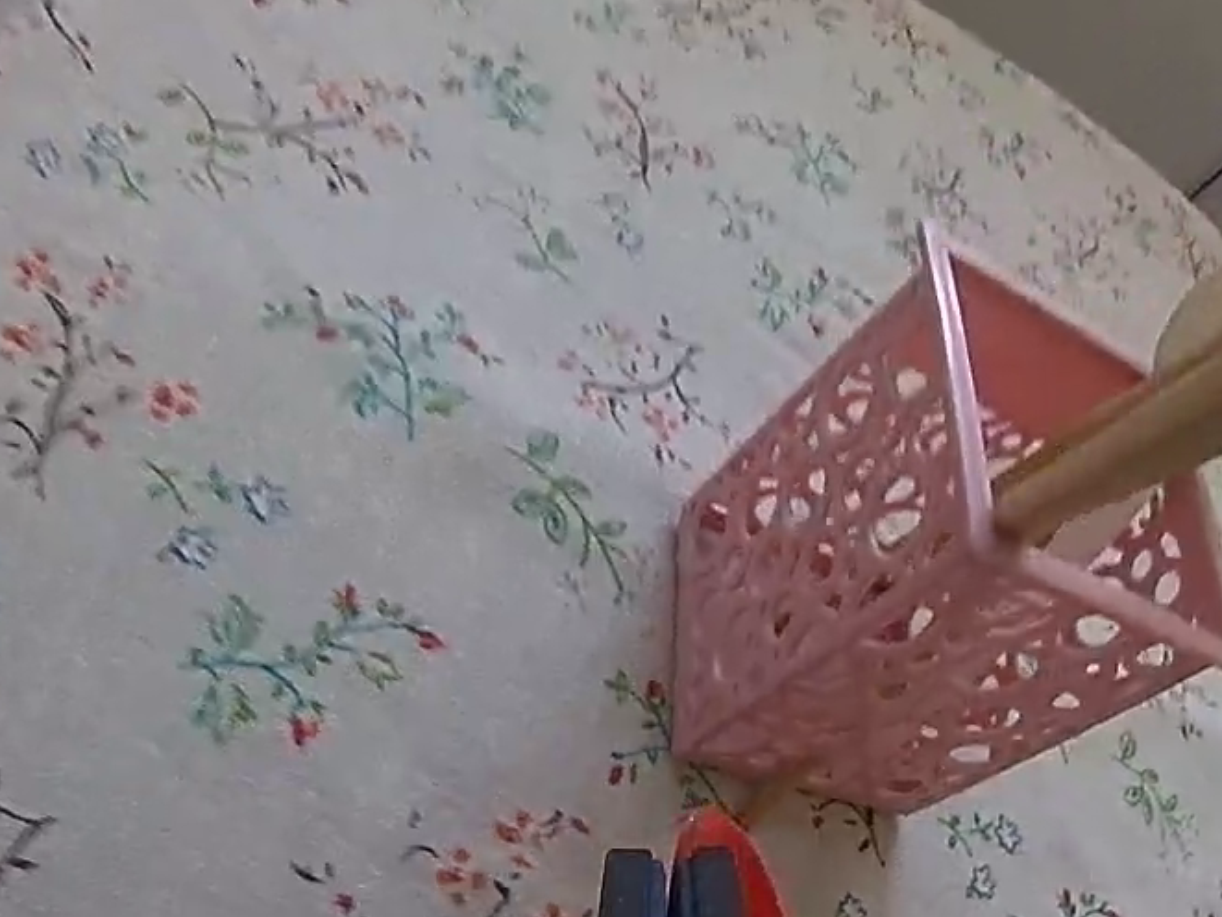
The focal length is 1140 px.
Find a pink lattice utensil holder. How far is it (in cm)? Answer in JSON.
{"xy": [860, 636], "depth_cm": 19.9}
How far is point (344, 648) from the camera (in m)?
0.219
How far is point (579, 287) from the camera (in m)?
0.308
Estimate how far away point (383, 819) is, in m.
0.207
